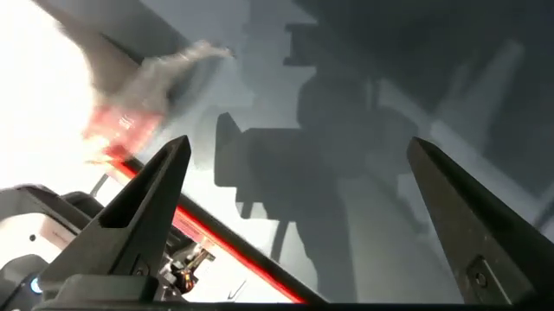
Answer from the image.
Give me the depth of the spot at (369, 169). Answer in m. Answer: 0.17
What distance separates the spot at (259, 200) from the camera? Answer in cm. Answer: 18
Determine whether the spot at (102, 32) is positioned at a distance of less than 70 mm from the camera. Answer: no
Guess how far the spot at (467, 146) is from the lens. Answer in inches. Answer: 7
